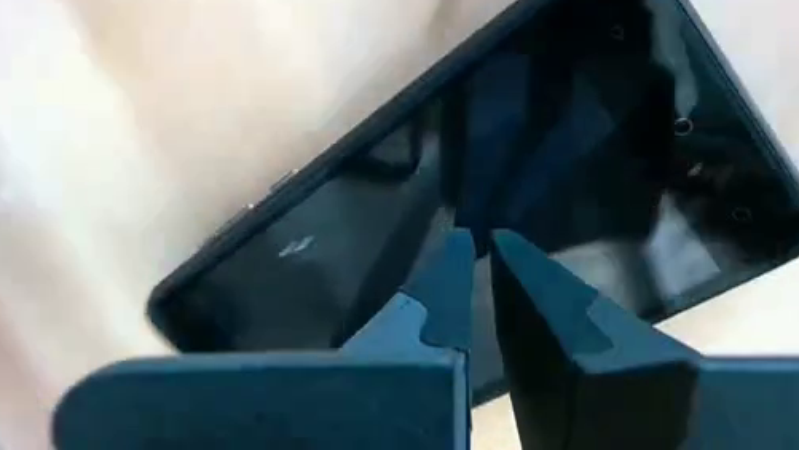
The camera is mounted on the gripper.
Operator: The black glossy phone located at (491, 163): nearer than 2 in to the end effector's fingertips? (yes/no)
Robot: yes
